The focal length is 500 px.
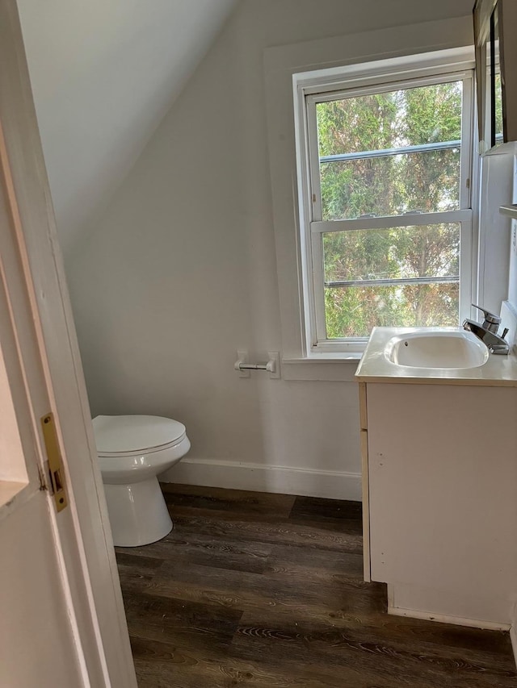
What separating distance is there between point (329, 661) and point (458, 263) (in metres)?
1.54

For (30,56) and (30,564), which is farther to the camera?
(30,56)

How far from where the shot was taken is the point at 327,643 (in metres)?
1.56

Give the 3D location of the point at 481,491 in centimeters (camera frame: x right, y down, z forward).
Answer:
(66, 44, 148)

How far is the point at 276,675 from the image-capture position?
4.81ft

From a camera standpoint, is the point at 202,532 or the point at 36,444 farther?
the point at 202,532

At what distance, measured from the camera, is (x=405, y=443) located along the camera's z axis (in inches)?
59.4

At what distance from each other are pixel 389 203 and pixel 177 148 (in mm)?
943

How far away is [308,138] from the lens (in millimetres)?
2105

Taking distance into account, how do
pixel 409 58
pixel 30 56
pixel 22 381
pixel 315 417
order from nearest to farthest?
pixel 22 381 < pixel 30 56 < pixel 409 58 < pixel 315 417

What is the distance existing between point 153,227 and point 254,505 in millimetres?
1377

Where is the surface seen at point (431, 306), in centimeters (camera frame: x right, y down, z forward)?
(74, -16, 213)

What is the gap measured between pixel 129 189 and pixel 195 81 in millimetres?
544

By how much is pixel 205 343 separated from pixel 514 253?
1.35 meters

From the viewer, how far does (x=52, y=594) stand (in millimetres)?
694

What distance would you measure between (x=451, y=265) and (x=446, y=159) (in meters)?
0.43

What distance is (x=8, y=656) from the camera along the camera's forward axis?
62 cm

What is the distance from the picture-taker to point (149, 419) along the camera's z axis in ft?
7.44

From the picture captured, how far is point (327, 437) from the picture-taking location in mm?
2285

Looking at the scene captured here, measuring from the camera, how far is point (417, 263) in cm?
211

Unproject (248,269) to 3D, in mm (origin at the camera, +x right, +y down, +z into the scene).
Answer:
(-45, -331, 2209)

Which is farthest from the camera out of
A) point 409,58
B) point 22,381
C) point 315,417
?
point 315,417
